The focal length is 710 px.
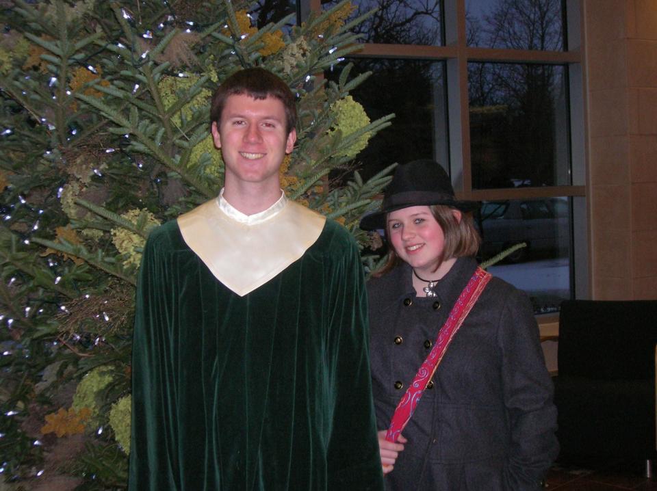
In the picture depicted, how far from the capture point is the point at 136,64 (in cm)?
175

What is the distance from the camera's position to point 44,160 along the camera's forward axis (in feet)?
6.68

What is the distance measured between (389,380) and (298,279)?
43 cm

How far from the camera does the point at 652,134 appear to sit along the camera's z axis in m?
5.75

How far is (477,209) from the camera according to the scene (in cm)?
196

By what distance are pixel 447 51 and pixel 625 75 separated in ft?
4.74

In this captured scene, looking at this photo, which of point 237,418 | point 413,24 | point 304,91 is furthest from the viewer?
point 413,24

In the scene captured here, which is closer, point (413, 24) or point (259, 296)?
point (259, 296)

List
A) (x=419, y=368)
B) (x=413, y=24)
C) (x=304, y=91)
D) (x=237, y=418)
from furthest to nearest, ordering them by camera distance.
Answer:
(x=413, y=24)
(x=304, y=91)
(x=419, y=368)
(x=237, y=418)

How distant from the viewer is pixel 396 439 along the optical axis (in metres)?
1.74

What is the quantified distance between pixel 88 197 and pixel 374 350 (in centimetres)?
91

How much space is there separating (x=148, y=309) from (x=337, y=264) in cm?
43

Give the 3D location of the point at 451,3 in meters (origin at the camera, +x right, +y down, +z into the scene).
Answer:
(0.96, -1.89, 5.50)

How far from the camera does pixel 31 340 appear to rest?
80.0 inches

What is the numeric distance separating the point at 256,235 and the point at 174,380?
1.20ft

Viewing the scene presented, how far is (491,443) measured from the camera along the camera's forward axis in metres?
1.72

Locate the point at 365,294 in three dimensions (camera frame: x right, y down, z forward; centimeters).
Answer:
(9, 12, 166)

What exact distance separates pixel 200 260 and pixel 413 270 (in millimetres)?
626

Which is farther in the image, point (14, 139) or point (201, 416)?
point (14, 139)

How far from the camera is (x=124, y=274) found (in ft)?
5.92

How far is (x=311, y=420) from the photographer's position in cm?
155

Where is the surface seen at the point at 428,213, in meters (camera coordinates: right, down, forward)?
(0.26, -0.08, 1.83)
